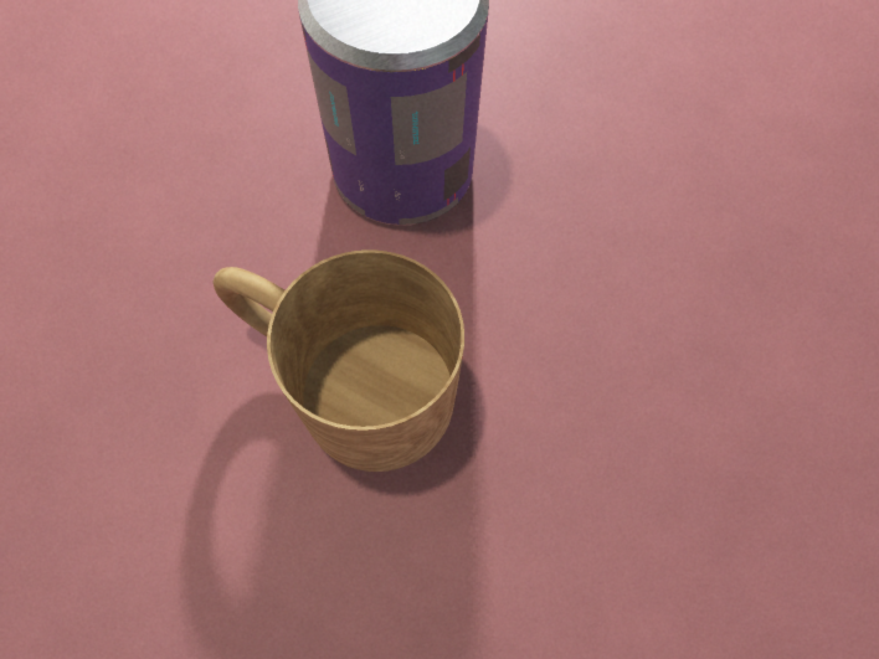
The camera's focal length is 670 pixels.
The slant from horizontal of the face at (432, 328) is 89°.
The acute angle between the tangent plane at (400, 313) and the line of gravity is 1°.
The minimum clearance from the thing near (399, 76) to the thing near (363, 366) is 5.5 centimeters.
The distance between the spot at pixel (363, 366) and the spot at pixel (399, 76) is 12.5 centimeters.
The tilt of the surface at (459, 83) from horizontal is 90°.
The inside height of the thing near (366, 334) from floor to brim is 6.4 centimeters.
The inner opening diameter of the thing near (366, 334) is 6.8 centimeters.
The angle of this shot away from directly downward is 25°.
